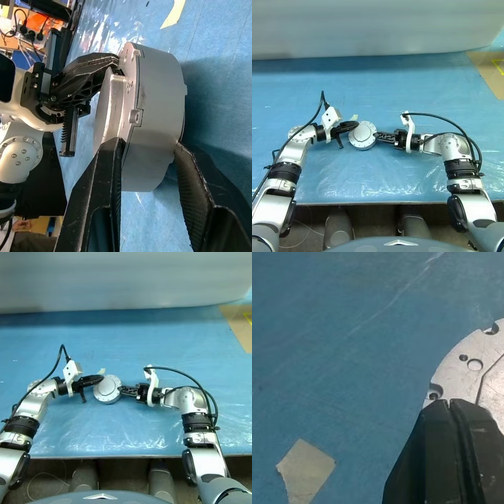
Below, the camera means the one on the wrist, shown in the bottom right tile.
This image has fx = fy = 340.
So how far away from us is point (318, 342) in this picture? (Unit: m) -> Seen from the camera, point (318, 342) lies at a depth of 0.212m.
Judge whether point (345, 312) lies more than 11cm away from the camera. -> yes
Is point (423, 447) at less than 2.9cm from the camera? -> no
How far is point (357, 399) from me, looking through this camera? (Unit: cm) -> Along the camera's viewing axis, point (357, 399) is 17.4cm out.
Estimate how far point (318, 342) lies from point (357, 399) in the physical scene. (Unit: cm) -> Point (357, 399) and point (318, 342) sit about 5.7cm from each other.
